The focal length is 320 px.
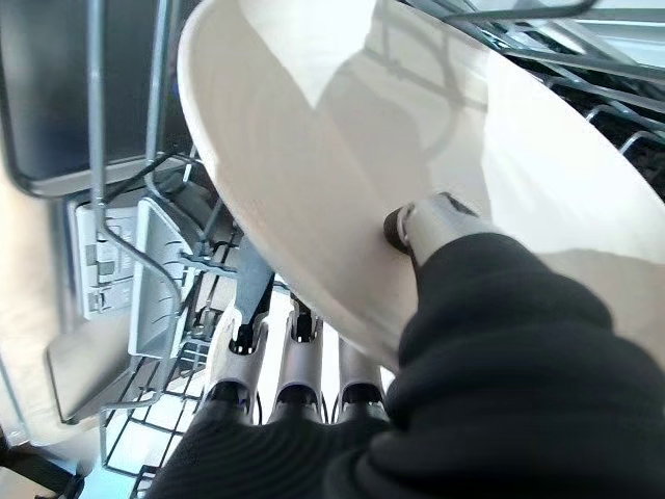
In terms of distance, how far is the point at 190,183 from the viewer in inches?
8.66

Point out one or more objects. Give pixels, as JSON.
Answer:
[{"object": "white plate", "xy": [343, 167]}]

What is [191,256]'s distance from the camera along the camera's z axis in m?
0.200
